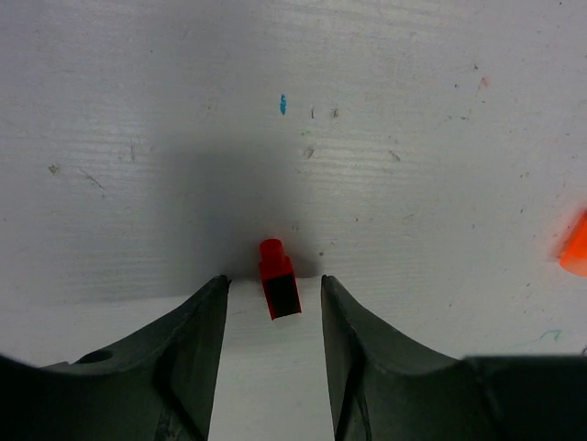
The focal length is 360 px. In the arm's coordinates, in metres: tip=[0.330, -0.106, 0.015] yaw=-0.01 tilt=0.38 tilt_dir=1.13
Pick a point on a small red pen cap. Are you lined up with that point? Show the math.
Small red pen cap: pixel (278, 289)
Where the gripper would land: (279, 282)
Offset right in the image: about -0.001 m
Offset up in the image: about 0.000 m
Image right, in the arm's axes = (cos(yaw), sin(yaw)) = (cos(-0.01), sin(-0.01)) = (1.000, -0.010)
Image up, in the arm's axes = (-sin(yaw), cos(yaw)) = (0.010, 1.000)
Move = offset right * image right + offset up * image up = -0.001 * (1.000, -0.010) + 0.000 * (0.010, 1.000) = (-0.001, 0.000) m
Target = tip + move = (0.330, -0.106) + (-0.001, 0.000) = (0.329, -0.106) m
Length of the move = sqrt((-0.001)^2 + 0.000^2) = 0.001 m
Lined up (within 0.02 m)? 0.001 < 0.02, so yes
